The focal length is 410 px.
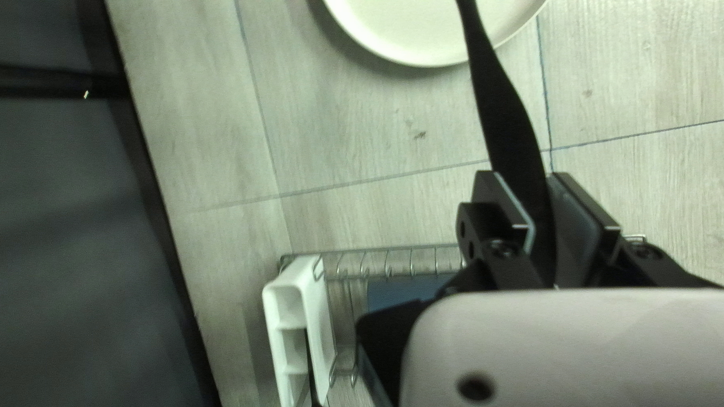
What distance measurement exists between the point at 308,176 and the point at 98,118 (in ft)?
0.98

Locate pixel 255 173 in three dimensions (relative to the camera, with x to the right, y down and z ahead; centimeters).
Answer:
(-12.5, -3.7, 49.0)

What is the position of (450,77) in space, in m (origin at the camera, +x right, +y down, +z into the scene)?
(0.096, -0.132, 0.428)

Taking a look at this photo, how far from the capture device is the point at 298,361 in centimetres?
42.8

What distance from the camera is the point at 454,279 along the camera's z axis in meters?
0.11

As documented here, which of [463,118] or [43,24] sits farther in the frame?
[43,24]

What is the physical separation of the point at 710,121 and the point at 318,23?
1.332 ft

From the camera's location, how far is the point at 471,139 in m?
0.44

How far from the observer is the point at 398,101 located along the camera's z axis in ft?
1.45

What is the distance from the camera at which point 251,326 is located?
53.6 centimetres

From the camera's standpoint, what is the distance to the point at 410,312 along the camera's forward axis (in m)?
0.10

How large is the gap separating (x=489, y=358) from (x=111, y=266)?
0.53 metres

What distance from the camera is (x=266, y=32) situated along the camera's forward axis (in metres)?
0.45

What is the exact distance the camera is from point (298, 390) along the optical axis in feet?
1.43

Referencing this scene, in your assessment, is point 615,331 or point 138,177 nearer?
point 615,331

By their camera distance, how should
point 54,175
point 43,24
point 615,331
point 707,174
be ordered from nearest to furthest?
point 615,331
point 707,174
point 54,175
point 43,24

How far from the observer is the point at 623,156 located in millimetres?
413

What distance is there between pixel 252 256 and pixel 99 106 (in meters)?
0.29

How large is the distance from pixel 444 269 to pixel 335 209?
0.14m

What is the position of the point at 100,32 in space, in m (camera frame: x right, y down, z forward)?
(-0.359, -0.238, 0.564)

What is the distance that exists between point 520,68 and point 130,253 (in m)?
0.51

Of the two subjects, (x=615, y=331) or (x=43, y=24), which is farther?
(x=43, y=24)

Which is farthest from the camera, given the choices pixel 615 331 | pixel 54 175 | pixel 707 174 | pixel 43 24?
pixel 43 24
